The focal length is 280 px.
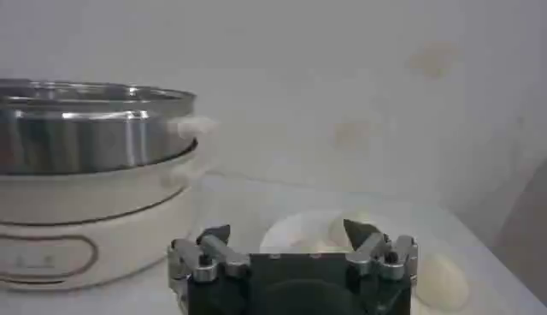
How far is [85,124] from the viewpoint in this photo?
0.278 meters

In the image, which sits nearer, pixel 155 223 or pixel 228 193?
pixel 155 223

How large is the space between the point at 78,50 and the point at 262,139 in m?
0.519

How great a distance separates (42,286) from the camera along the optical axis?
0.302 metres

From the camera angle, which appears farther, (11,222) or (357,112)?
(357,112)

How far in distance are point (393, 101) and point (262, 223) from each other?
14.66 inches

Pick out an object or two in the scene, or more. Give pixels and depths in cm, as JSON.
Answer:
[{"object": "plate", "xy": [299, 232], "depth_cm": 47.7}]

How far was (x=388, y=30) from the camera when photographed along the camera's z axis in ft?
1.840

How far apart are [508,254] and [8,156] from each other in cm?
91.6

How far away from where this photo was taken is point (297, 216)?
51.3cm

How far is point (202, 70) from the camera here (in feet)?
2.166

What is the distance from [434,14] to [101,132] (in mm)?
602

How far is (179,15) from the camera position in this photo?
2.062 ft

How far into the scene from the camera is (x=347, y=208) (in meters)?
0.596

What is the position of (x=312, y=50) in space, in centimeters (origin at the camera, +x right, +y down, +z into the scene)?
(7.5, -23.6, 59.6)

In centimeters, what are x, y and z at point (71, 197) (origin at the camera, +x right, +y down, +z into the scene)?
(-21.0, 3.5, 28.6)

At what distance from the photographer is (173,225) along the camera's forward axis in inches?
15.18

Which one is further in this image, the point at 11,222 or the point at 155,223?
the point at 155,223
